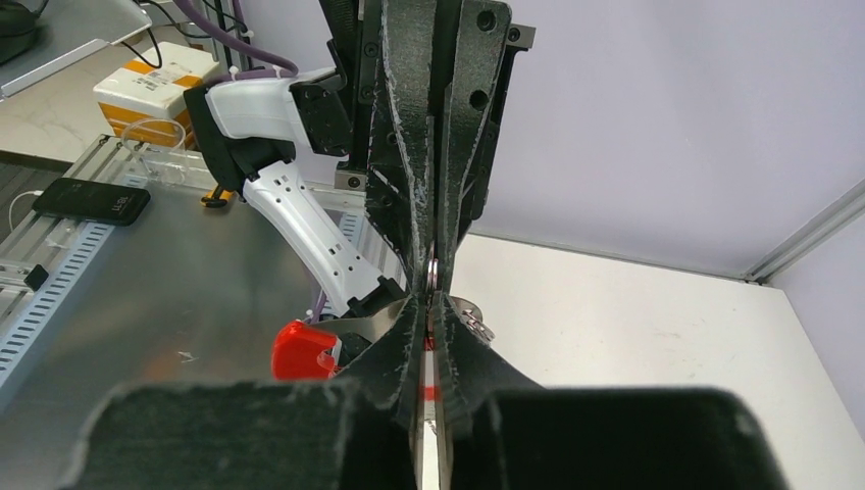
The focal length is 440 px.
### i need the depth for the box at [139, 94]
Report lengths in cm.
roughly 105.3 cm

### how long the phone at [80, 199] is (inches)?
roughly 6.0 in

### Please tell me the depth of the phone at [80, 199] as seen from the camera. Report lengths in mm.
roughly 683 mm

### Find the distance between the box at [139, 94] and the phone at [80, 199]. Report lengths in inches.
roughly 19.7 in

